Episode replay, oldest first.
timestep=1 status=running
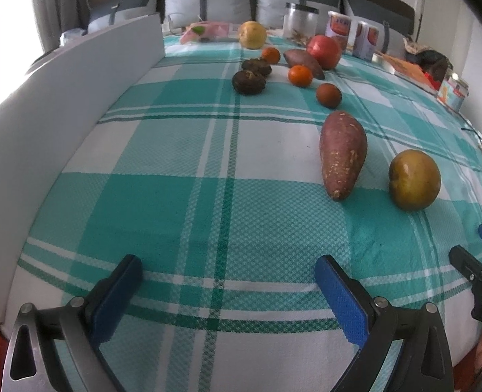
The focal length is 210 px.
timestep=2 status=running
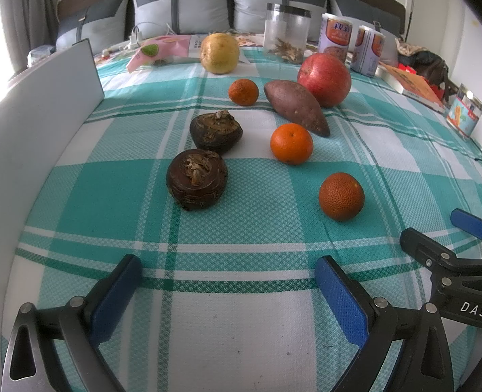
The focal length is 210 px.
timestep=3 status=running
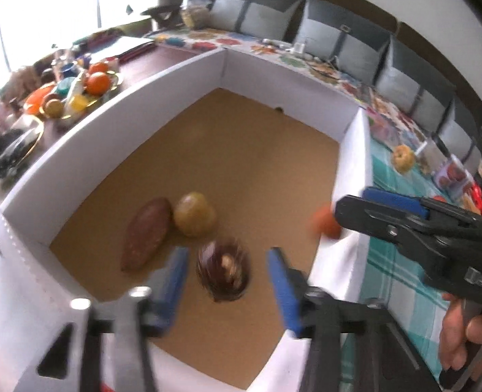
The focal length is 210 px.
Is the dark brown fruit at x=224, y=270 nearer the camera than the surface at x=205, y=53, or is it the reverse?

the dark brown fruit at x=224, y=270

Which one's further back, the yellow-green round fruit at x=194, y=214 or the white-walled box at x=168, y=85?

the white-walled box

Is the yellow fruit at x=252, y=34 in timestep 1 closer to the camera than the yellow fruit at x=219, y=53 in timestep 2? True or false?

false

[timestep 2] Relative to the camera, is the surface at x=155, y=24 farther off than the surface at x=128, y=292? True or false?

true

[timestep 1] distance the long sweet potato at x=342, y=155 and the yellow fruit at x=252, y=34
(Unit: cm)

roughly 35.6cm

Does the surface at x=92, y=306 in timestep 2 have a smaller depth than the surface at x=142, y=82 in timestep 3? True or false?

true

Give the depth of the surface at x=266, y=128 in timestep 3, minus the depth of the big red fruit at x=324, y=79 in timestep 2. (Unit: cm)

17.4cm

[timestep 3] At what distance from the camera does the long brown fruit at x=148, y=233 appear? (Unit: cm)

roughly 19.2cm

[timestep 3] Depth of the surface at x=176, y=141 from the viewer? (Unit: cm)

roughly 30.1cm

